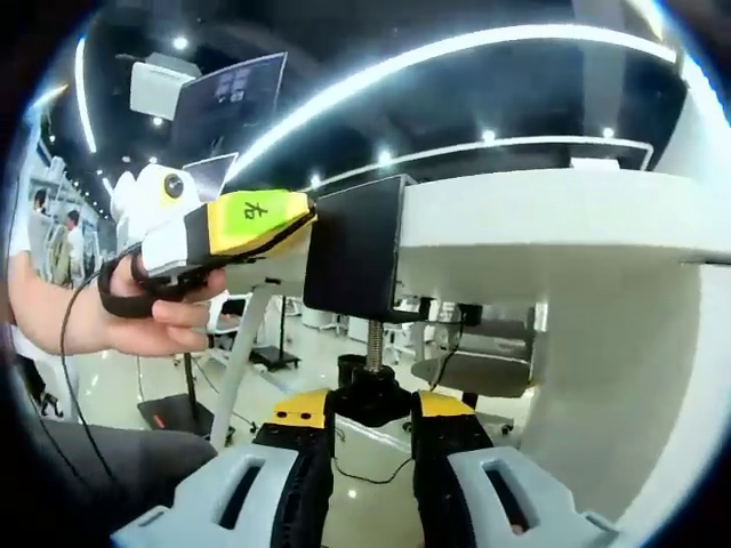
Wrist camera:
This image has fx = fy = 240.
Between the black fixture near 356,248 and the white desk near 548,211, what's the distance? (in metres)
approximately 0.066 m
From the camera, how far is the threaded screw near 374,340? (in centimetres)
approximately 10.2 cm
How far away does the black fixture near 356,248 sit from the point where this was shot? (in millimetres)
approximately 89 mm
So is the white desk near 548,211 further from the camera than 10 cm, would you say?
no
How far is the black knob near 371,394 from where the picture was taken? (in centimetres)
approximately 9.8 cm
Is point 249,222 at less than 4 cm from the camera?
no
